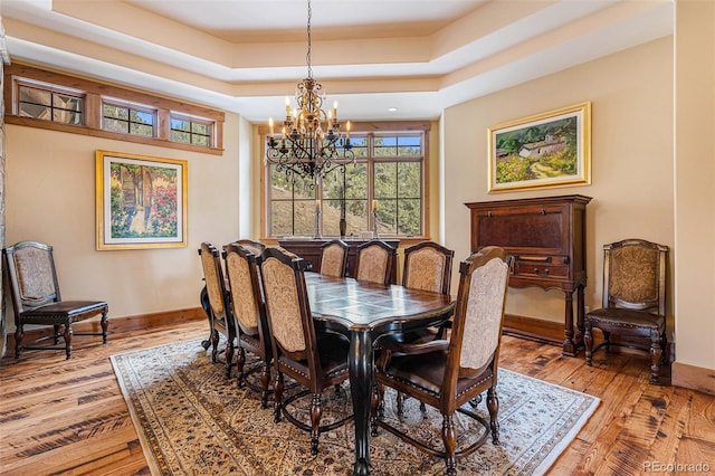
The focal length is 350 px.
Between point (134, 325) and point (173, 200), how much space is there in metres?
1.59

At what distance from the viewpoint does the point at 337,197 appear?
5480 millimetres

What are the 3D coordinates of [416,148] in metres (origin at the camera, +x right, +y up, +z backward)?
(0.91, 1.40, -5.43)

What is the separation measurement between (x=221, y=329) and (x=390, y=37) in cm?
352

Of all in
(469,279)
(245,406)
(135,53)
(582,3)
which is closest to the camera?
(469,279)

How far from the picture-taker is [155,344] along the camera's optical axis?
3.64 meters

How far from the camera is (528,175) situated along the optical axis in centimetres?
400

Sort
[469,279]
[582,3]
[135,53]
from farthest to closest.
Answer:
1. [135,53]
2. [582,3]
3. [469,279]

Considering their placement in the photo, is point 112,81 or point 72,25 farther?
point 112,81

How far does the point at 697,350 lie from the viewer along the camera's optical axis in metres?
2.51

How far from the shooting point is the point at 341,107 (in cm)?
490

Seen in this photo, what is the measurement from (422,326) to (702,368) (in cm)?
220

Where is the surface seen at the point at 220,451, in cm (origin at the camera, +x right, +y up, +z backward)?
(-72, -112, -183)

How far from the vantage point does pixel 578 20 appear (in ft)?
10.0

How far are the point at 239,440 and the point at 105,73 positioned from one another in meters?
4.03

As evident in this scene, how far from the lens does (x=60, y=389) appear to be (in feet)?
8.54

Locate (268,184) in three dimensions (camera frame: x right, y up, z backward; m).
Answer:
(-1.41, 0.84, -5.53)

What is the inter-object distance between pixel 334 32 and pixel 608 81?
2831 millimetres

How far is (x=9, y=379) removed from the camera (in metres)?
2.78

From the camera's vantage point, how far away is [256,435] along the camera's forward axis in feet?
6.53

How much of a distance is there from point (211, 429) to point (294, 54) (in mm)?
3773

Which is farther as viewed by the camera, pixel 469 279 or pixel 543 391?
pixel 543 391

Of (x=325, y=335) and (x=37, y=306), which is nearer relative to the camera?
(x=325, y=335)
